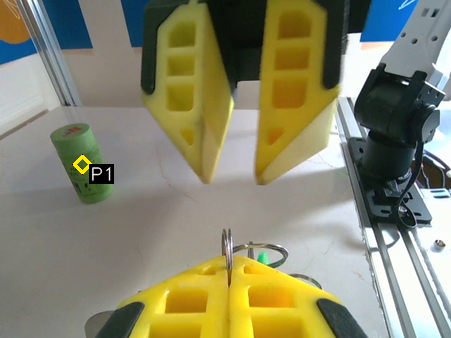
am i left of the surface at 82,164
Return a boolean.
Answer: False
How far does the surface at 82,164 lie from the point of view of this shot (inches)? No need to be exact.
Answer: 14 in
